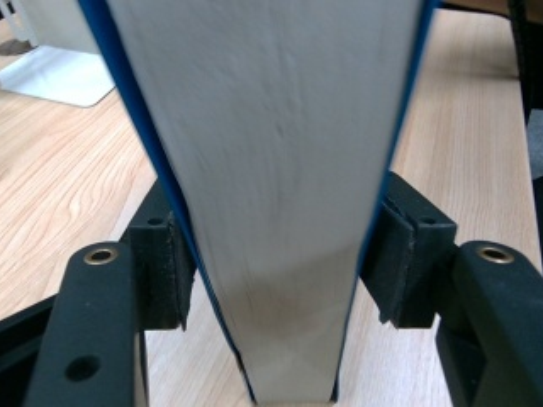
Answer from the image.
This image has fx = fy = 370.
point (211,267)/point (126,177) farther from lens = point (126,177)
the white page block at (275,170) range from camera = 6.9 centimeters
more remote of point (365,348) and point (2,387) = point (365,348)
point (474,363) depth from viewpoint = 7.1 centimeters
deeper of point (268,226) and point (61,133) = point (61,133)
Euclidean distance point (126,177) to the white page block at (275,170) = 21.9 centimeters
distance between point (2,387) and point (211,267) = 4.4 centimeters
